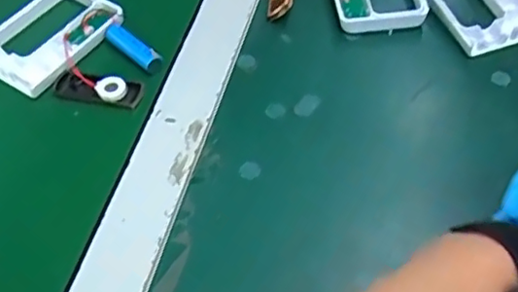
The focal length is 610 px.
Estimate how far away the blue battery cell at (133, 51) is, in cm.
44.9
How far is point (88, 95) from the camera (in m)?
0.43
